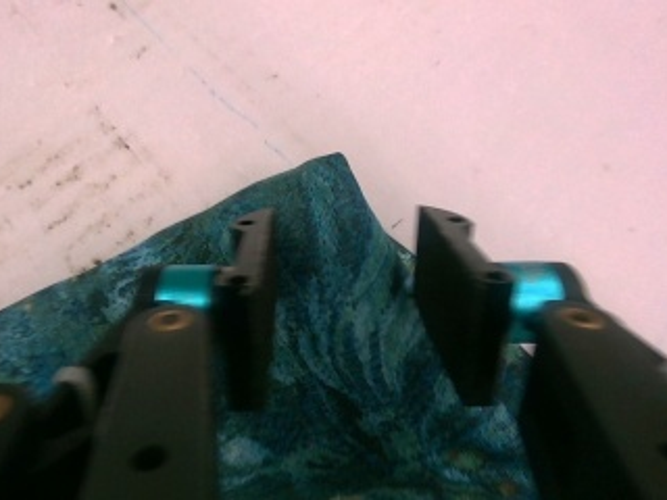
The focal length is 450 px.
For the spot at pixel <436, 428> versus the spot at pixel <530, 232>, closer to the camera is the spot at pixel <436, 428>.
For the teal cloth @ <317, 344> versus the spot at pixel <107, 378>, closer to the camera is the spot at pixel <107, 378>.
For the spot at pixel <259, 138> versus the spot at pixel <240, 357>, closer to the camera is the spot at pixel <240, 357>.
